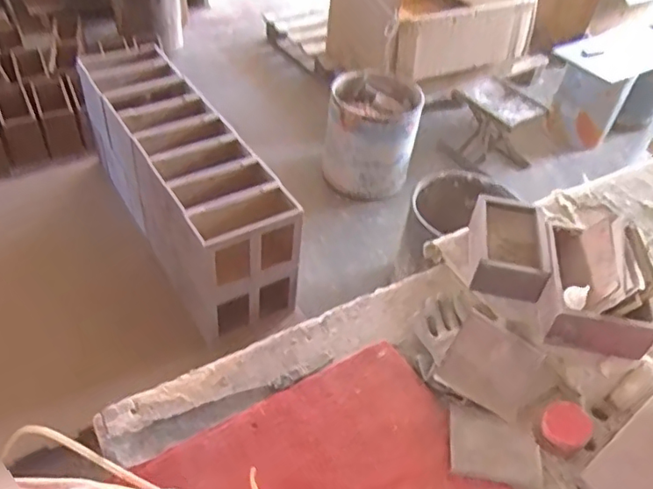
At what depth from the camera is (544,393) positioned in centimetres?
83.1

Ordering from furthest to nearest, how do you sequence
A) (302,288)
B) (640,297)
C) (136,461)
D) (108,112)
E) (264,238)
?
(302,288), (108,112), (264,238), (640,297), (136,461)

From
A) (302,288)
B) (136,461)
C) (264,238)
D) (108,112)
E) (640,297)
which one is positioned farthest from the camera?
(302,288)

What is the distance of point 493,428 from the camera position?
76.6 cm

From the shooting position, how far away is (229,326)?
161.2 centimetres

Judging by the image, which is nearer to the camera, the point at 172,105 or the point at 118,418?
the point at 118,418

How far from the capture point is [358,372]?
32.38 inches

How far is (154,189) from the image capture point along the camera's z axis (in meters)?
1.673

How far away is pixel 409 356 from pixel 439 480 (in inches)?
7.12

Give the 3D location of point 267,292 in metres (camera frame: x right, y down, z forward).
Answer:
(-0.163, 0.132, 1.575)

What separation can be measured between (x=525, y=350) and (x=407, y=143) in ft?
4.792

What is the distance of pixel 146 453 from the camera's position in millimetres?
709

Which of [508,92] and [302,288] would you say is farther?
[508,92]

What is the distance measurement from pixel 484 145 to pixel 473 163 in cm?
11.4

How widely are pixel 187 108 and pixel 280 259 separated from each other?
607 mm

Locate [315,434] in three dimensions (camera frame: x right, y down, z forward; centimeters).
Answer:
(-1.5, 24.9, 75.4)

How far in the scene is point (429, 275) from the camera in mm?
1004

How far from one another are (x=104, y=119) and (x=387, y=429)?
4.647ft

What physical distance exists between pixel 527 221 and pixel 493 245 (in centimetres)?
9.6

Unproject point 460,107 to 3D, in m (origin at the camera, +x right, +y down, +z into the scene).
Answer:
(0.623, -0.641, 2.722)

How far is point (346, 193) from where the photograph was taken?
234.2 centimetres

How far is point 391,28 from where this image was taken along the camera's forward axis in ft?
7.852
